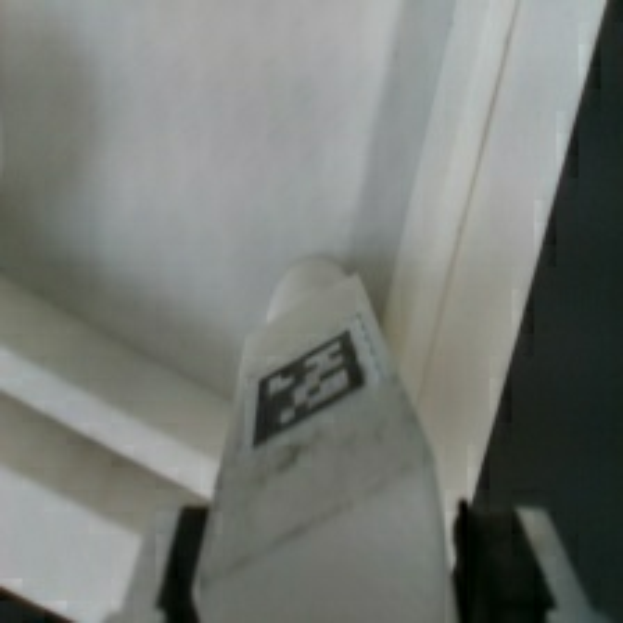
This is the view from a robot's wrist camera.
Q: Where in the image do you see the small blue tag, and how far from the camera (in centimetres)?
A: not in frame
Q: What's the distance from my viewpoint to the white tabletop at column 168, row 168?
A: 13.4 centimetres
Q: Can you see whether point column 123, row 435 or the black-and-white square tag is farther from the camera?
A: point column 123, row 435
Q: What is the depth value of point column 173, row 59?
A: 13.1 centimetres
